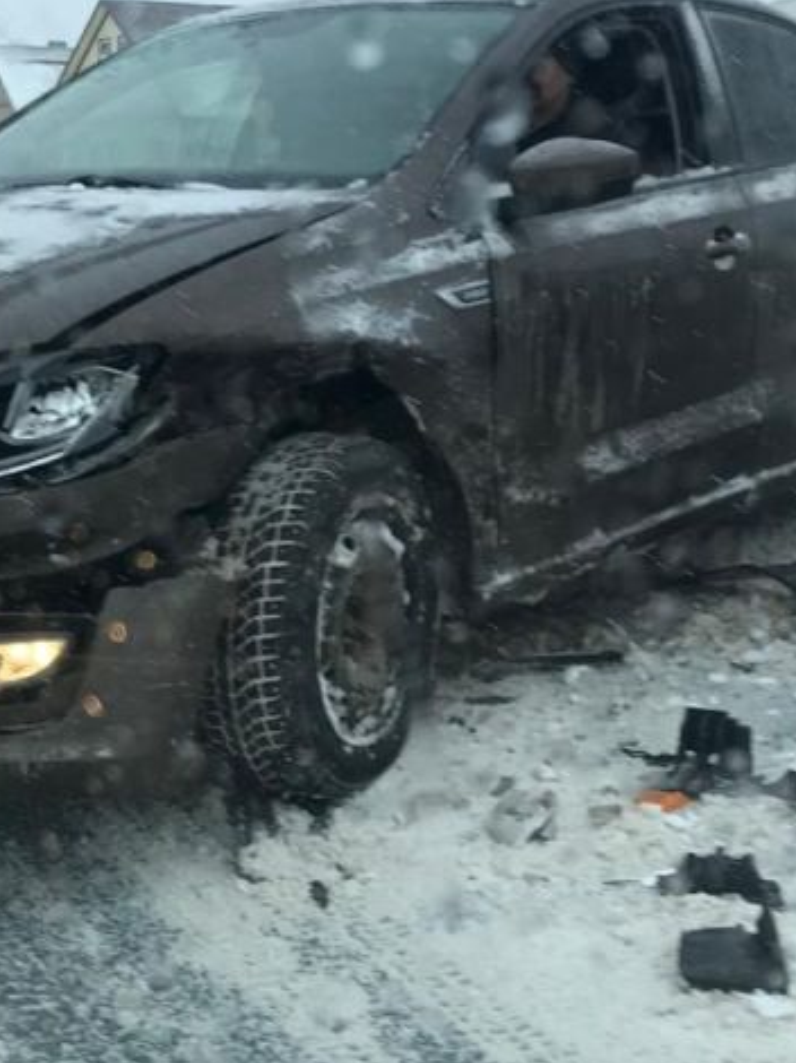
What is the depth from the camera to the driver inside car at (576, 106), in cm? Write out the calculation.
Edge pixels: (519, 141), (620, 141)
True span parallel to the image plane ~ 24.9 cm
Span in the image = 620 - 519 = 101 px
Focal length ~ 1880 px
Depth = focal length * true span / span in the image = 1880 * 24.9 / 101 = 463.5 cm
